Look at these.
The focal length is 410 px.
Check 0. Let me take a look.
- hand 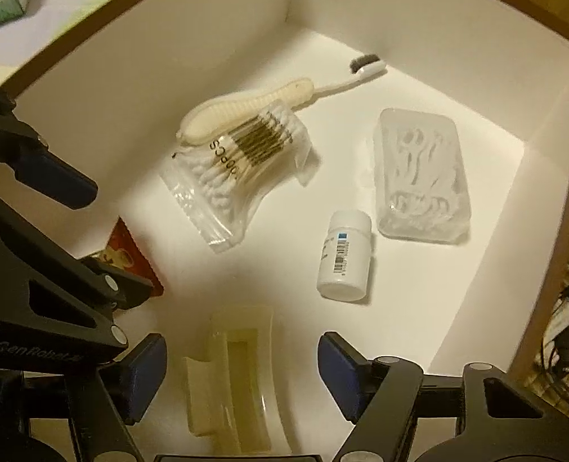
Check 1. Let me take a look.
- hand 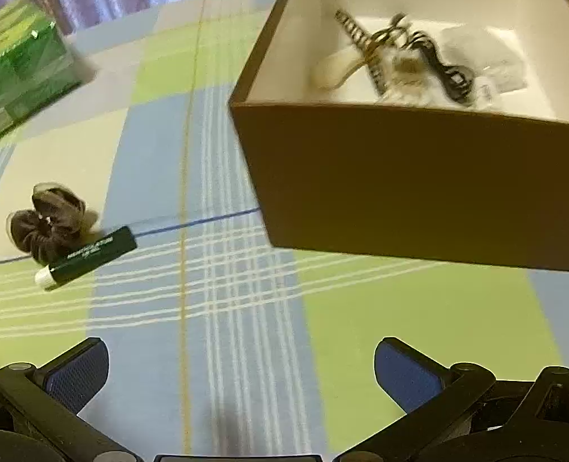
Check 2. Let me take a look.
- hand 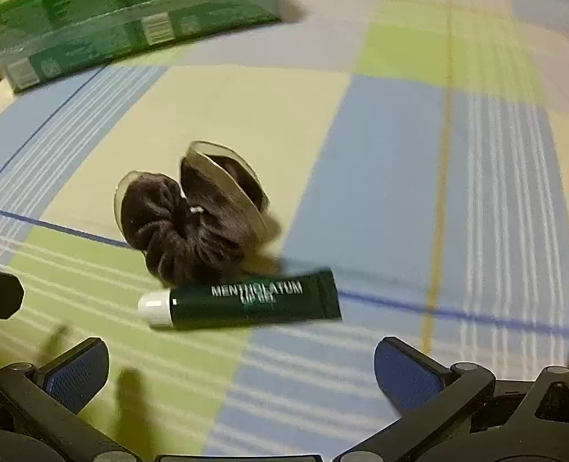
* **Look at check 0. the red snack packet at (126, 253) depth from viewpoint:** 0.226 m
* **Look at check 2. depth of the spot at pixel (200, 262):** 0.167 m
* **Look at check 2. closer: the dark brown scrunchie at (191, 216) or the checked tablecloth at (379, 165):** the dark brown scrunchie
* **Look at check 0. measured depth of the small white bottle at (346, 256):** 0.223 m
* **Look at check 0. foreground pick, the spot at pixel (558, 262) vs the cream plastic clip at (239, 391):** the spot at pixel (558, 262)
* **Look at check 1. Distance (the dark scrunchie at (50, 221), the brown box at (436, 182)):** 0.259 m
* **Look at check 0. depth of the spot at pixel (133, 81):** 0.240 m
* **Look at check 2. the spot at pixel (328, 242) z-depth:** 0.192 m
